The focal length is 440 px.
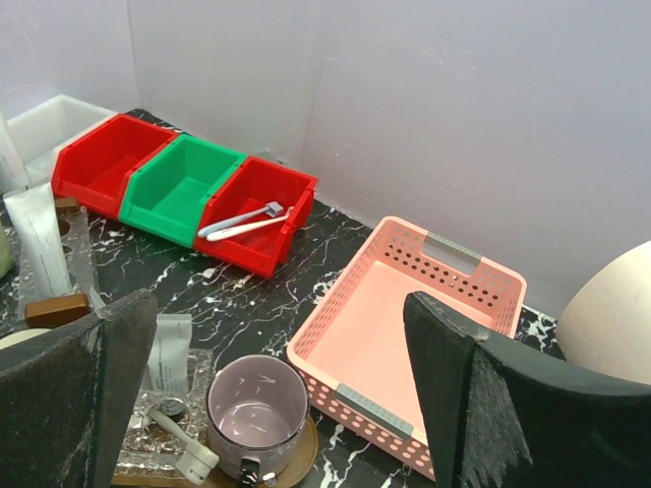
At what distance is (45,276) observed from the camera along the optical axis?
44.3 cm

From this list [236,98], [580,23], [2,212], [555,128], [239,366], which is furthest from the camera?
[236,98]

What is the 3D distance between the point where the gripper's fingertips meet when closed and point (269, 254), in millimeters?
505

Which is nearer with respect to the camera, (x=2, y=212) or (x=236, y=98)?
(x=2, y=212)

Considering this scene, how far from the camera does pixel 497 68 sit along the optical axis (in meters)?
0.558

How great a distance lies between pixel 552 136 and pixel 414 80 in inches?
7.55

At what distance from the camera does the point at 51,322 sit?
0.440 meters

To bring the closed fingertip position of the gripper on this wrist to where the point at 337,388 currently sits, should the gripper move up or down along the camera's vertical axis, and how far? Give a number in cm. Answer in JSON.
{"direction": "down", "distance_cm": 12.1}

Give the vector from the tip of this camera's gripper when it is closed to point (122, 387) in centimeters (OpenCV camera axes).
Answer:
(-3.9, 2.0, -3.2)

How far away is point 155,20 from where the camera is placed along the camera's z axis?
0.779 meters

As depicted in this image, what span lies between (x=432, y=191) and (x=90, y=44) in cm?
64.6

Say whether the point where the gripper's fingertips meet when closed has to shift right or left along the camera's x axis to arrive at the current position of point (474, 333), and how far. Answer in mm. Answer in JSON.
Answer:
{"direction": "right", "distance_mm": 50}

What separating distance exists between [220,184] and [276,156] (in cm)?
18.9

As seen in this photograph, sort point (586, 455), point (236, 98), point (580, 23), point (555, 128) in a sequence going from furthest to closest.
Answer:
point (236, 98) > point (555, 128) > point (580, 23) > point (586, 455)

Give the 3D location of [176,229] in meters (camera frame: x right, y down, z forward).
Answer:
(-0.208, -0.021, 0.606)

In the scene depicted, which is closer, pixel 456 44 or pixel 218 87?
pixel 456 44

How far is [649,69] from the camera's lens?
1.601 ft

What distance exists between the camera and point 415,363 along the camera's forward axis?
13.7cm

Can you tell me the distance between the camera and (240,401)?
0.431 m

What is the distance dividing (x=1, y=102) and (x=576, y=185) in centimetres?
85.1

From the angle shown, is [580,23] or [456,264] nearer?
[580,23]

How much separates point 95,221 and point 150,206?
82mm

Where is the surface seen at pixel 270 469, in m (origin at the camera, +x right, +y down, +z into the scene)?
(-0.048, 0.194, 0.374)

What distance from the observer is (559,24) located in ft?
1.657

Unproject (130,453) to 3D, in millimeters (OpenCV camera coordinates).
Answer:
(-153, 165, 334)

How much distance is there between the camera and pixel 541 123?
56.6 cm

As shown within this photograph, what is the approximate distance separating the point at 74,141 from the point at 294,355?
48.2 centimetres
